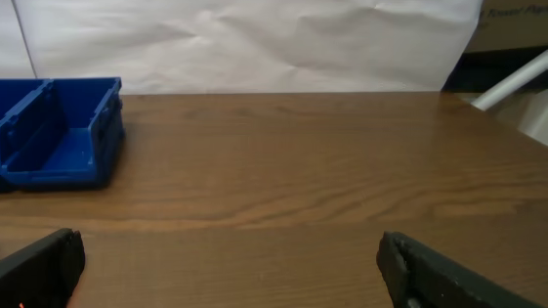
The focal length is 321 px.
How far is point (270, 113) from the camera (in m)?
0.556
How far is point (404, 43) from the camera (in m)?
0.603
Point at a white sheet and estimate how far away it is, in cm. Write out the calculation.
Pixel: (245, 14)
Endpoints: (25, 25), (476, 25)
Span in the image = 476 - 25 = 451 px
Actual span ~ 79.9 cm
Distance from the camera = focal length * actual span / span in the image = 321 * 79.9 / 451 = 56.9 cm
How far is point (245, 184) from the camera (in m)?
0.390
